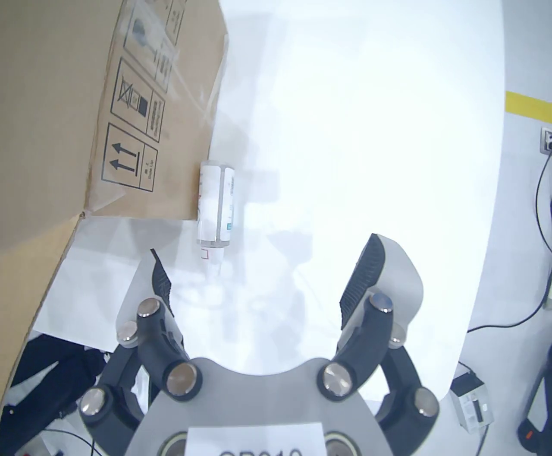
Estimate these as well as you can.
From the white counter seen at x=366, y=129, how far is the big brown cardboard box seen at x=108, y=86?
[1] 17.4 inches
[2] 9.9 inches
2

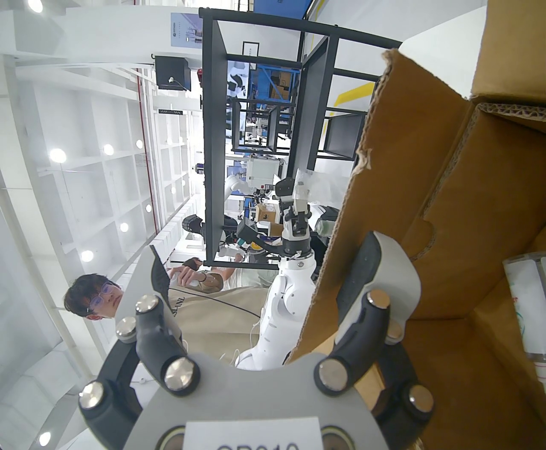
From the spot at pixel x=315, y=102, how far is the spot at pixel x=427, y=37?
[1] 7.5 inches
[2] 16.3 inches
2

